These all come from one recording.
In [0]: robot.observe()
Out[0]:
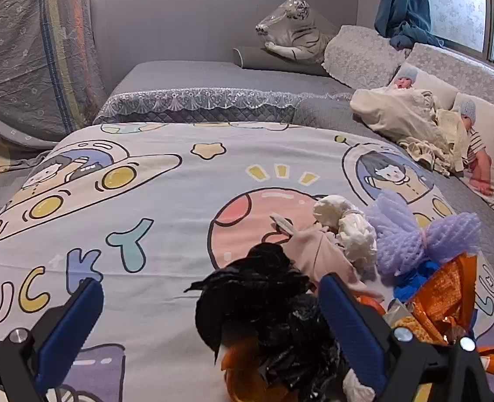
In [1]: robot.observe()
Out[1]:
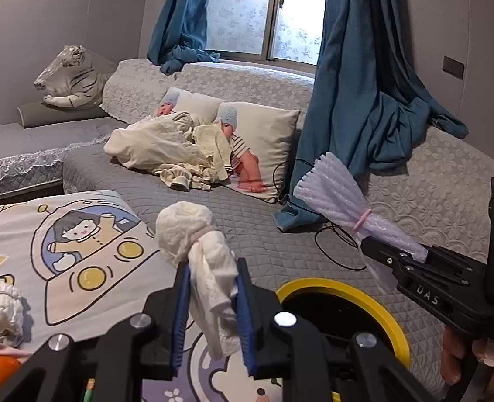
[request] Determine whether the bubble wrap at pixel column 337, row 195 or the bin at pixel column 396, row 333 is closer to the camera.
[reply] the bubble wrap
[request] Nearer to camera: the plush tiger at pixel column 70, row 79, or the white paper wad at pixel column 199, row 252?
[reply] the white paper wad
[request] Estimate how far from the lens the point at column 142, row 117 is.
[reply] about 160.1 cm
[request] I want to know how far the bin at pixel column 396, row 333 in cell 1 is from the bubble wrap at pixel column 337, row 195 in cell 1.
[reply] about 33.3 cm
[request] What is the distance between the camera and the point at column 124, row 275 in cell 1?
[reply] about 35.5 cm
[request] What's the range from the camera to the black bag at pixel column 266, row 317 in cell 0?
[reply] about 12.5 cm
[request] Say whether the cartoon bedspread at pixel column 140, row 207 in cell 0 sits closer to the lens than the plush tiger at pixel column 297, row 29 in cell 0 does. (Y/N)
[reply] Y
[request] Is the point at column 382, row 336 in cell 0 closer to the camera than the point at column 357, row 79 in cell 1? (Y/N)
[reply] Y
